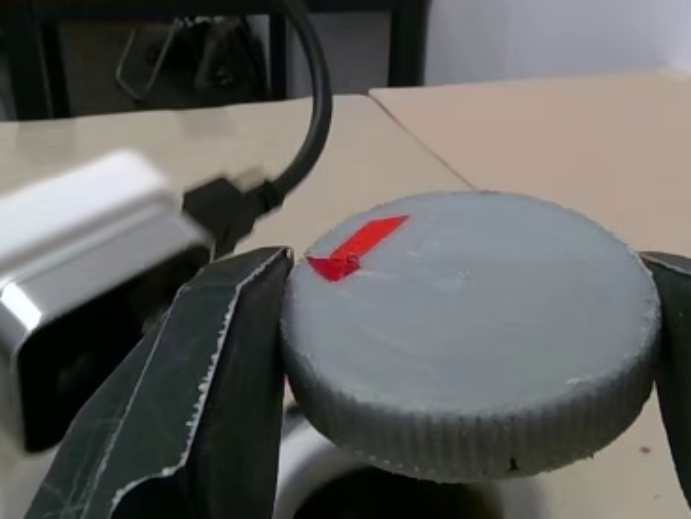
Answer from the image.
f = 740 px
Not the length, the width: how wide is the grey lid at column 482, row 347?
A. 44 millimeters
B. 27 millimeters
A
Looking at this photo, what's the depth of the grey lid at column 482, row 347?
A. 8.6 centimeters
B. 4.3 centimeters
A
